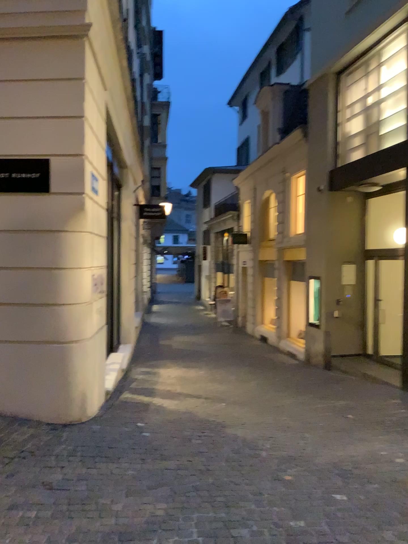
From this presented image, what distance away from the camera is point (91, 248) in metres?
4.69

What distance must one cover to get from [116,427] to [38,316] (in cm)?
137

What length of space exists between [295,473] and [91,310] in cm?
254

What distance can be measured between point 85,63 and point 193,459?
3.92m

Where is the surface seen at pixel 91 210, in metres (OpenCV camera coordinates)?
(-1.15, -0.57, 4.62)

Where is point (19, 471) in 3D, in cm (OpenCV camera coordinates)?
(-139, 155, 339)

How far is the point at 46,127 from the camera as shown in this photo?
456 cm

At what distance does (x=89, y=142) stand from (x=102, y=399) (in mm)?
2763

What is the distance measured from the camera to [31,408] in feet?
15.1

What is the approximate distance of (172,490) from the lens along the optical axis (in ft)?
10.6

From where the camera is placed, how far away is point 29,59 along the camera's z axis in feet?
14.9

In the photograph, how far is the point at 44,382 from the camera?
460 centimetres

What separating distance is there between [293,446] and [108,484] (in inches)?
74.8

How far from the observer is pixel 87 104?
4.55 meters

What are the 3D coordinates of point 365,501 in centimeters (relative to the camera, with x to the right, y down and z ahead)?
(113, 164, 314)

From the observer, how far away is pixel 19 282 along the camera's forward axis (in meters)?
4.62

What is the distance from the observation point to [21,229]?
461 centimetres
